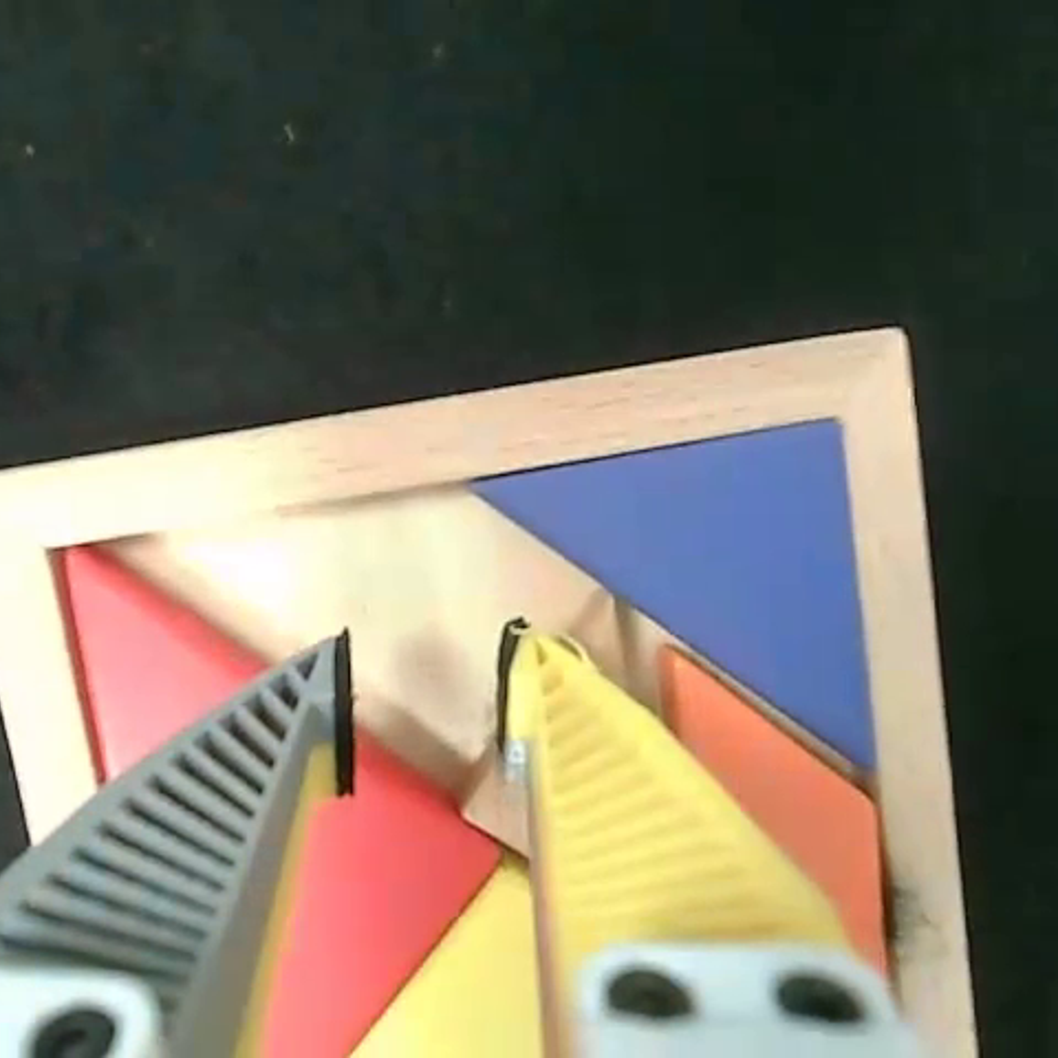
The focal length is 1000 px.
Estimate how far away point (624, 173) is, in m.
0.128
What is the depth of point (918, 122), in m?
0.128
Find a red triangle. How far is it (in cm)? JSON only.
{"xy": [380, 895], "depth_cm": 13.7}
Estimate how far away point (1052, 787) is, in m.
0.144
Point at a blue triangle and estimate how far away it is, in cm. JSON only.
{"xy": [708, 543], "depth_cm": 13.3}
